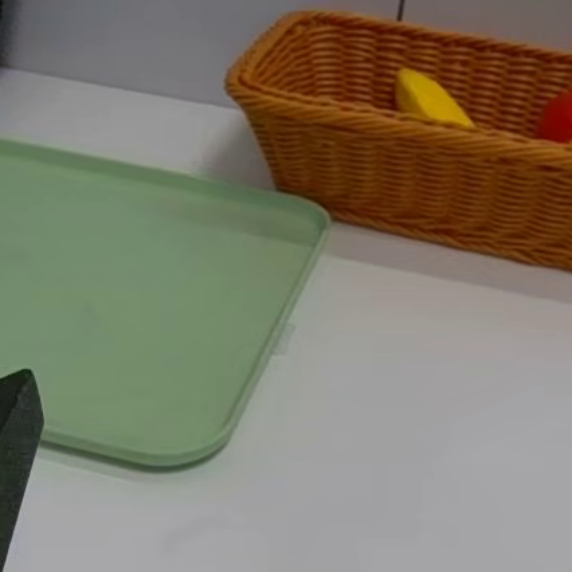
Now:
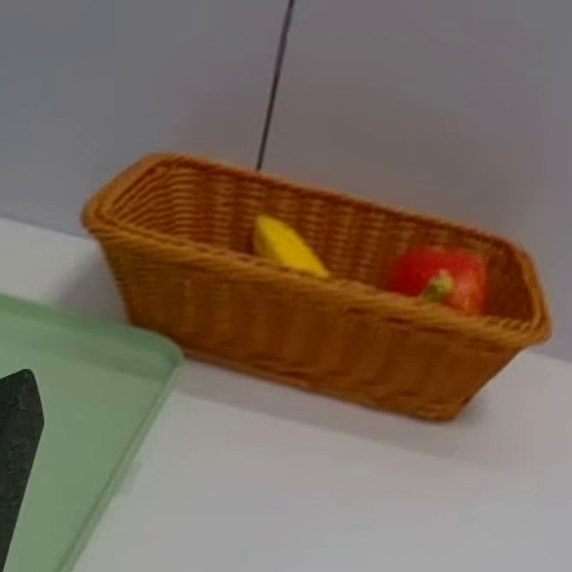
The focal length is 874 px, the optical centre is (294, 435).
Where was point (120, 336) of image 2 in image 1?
[267, 202]
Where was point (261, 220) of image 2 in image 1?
[403, 74]
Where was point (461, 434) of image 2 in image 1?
out of view
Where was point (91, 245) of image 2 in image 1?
[236, 112]
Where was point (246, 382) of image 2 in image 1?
[393, 242]
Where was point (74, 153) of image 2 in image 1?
[212, 20]
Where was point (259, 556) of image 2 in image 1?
[412, 409]
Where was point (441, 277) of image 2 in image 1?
out of view
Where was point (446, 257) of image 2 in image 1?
out of view
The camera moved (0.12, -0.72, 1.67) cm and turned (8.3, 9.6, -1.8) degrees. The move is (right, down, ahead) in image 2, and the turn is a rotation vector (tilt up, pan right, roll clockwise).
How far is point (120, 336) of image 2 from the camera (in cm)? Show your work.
In image 1: (267, 202)
Lens distortion: small
Without the rotation = (267, 202) rotated by (-8.3, -9.6, 1.8) degrees = (126, 328)
Disparity in y = 328 − 336 = -8 px, too small to triangulate
Depth by eye ≈ 55.7 cm
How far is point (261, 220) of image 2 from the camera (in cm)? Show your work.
In image 1: (403, 74)
Lens distortion: small
Without the rotation = (403, 74) rotated by (-8.3, -9.6, 1.8) degrees = (263, 218)
Disparity in x = 263 − 261 = 2 px, too small to triangulate
Depth by eye ≈ 63.6 cm
